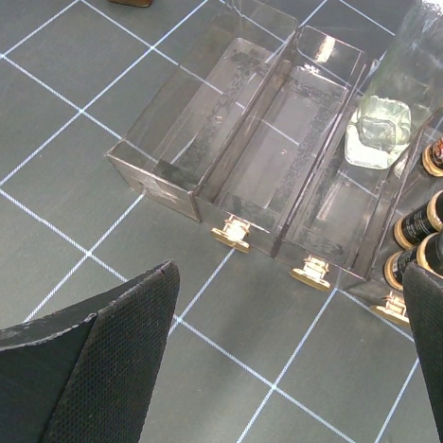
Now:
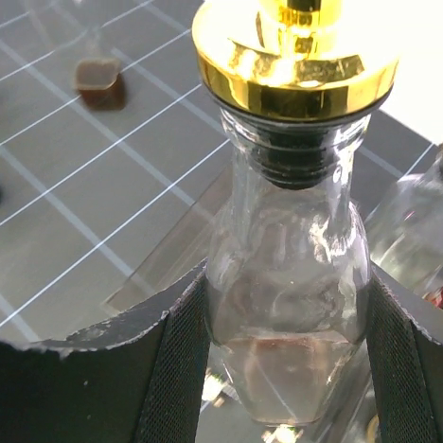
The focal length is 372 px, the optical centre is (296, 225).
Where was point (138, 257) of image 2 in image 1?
[129, 122]
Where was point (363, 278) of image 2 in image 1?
moved
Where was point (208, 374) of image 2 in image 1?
[230, 221]
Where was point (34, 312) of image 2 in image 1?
[22, 182]
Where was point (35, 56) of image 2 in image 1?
out of view
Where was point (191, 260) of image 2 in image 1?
[189, 123]
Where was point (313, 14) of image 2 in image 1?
out of view
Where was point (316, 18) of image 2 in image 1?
out of view
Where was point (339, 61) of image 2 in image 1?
out of view
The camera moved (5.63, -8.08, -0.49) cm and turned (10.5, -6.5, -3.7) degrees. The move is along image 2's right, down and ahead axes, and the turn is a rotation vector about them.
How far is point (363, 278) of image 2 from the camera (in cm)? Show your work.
In image 1: it moved, so can't triangulate
Depth by eye ≈ 11.5 cm
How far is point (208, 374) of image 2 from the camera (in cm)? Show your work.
In image 1: (230, 221)
Lens distortion: small
Without the rotation = (230, 221) rotated by (-10.5, 6.5, 3.7) degrees = (271, 287)
Disparity in y = 287 - 374 = -87 px
Pixels from centre = 287 - 225 = 62 px
Depth = (focal length × move down - pixels from centre × move ahead) / disparity = (372 × (-8.08) - 62 × (-0.49)) / (-87) = (-3005.76 - (-30.38)) / (-87) = -2975.38 / (-87) = 34.2 cm
